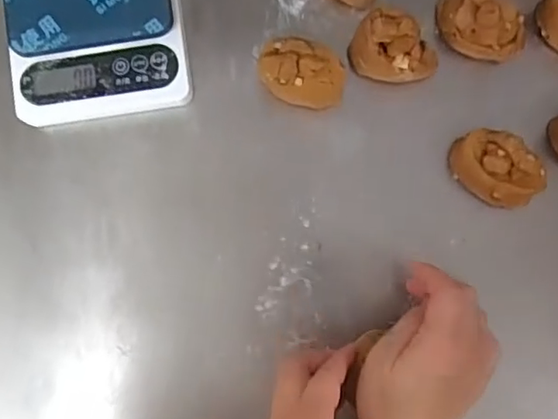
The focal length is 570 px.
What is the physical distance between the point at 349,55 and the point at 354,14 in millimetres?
34

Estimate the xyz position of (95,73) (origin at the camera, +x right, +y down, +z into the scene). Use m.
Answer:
(-0.140, -0.104, 0.437)

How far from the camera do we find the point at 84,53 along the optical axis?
0.436 meters

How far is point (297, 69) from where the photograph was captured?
16.16 inches

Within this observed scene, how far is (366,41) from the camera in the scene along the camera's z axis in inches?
16.35

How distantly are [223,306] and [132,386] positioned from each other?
0.092m

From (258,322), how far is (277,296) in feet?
0.079

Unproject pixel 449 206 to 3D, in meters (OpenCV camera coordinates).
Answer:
(0.137, -0.002, 0.451)

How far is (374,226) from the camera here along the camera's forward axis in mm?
445

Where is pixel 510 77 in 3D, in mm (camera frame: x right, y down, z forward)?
(186, -106, 448)

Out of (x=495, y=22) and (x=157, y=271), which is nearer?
(x=495, y=22)

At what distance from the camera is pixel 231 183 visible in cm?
44.4

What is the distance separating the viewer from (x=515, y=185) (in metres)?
0.400

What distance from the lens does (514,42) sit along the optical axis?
42.5 centimetres

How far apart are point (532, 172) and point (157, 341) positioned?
307 millimetres

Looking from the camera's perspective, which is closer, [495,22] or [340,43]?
[495,22]

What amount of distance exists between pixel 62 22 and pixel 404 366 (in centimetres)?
34.3

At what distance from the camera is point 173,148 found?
1.468ft

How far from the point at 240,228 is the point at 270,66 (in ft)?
0.412

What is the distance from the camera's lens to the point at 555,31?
423 mm
